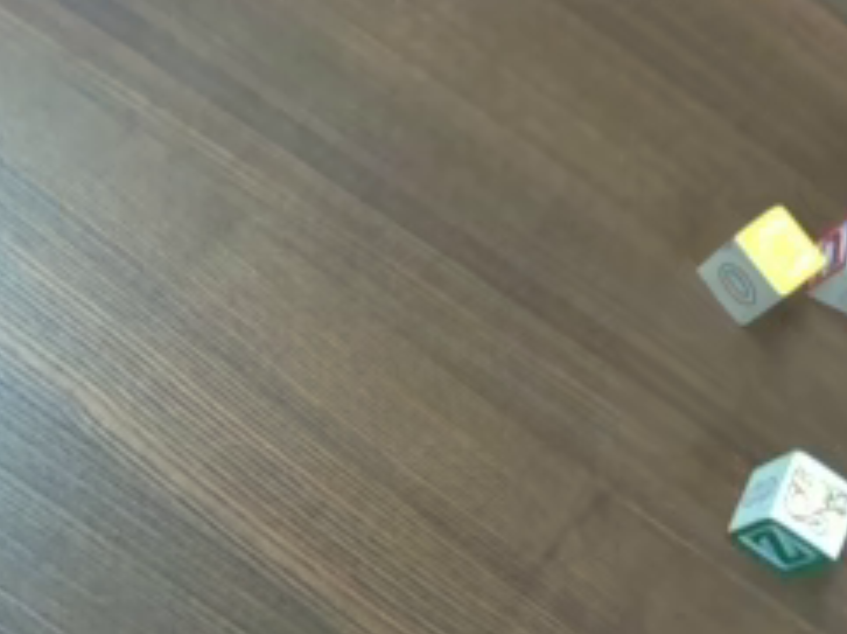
### What's the z-distance of the green-marked cube at (x=803, y=502) from the camera?
40.4 cm

### Judging by the image, how wide do you think the green-marked cube at (x=803, y=502) is?
3.9 cm

